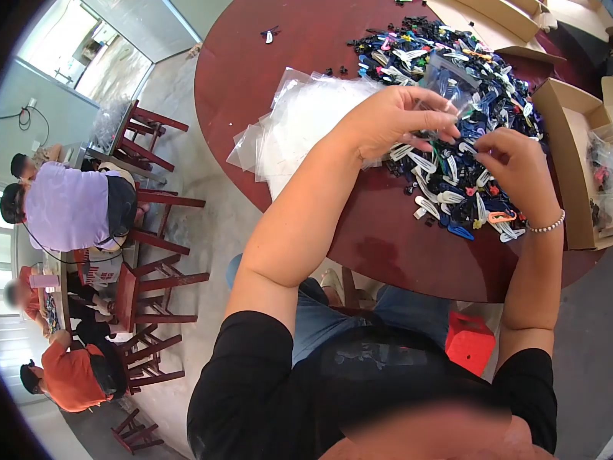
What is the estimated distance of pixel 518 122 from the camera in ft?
0.80

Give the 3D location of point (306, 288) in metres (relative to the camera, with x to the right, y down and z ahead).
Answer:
(-0.004, 0.205, 0.818)

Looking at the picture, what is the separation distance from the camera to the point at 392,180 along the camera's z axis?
1.035 feet

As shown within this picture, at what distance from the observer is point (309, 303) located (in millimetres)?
646

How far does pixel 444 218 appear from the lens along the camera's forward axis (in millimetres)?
291

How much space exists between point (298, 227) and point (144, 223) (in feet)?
5.20

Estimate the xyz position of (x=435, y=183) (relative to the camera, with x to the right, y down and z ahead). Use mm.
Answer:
(180, -67, 293)

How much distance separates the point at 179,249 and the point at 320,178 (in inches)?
55.86

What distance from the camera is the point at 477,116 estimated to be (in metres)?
0.24

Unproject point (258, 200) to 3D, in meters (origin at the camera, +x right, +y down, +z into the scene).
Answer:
(-0.074, -0.045, 0.360)

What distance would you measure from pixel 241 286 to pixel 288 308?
2.62 inches

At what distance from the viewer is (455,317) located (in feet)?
2.93

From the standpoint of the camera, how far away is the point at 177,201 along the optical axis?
124.1 cm

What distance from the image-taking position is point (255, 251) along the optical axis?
0.29 meters

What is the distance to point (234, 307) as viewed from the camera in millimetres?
271

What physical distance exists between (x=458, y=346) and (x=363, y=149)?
3.044 ft
